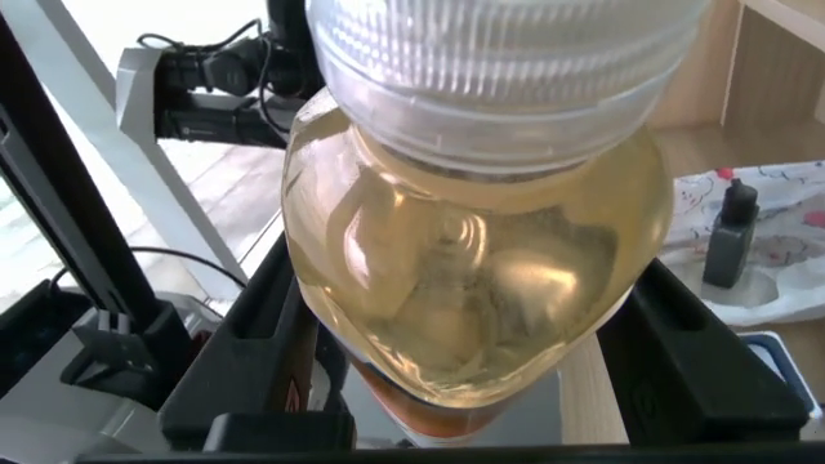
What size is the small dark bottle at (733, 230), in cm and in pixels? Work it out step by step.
Actual span ≈ 13.0 cm
Edges: (717, 285), (746, 186)
Span in the image = sqrt((746 - 717)^2 + (285 - 186)^2) = 103 px
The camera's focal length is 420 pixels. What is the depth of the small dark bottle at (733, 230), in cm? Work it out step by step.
Distance = focal length * actual span / span in the image = 420 * 13.0 / 103 = 53.0 cm
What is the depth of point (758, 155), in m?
0.767
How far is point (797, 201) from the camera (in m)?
0.526
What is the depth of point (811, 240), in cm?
52.8
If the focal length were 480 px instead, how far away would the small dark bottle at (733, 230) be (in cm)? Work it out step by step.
Distance = focal length * actual span / span in the image = 480 * 13.0 / 103 = 60.6 cm
